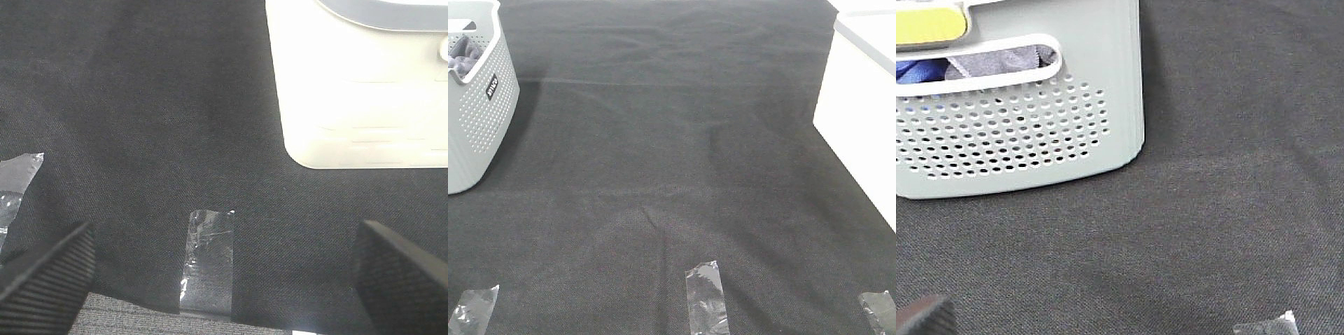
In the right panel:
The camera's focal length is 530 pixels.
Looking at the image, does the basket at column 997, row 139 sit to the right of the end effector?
no

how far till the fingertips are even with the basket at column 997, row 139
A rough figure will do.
12 inches

